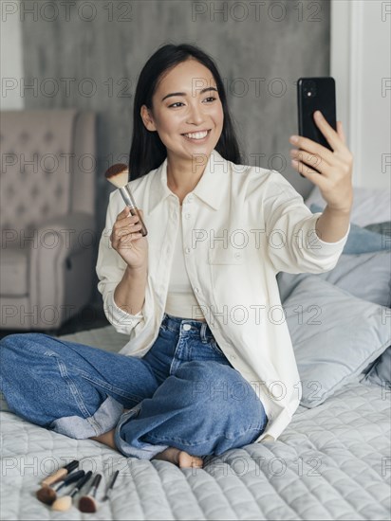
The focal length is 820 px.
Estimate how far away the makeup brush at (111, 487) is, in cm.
152.9
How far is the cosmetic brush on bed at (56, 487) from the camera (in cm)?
148.0
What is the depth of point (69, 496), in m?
1.44
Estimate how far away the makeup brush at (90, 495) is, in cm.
143.3
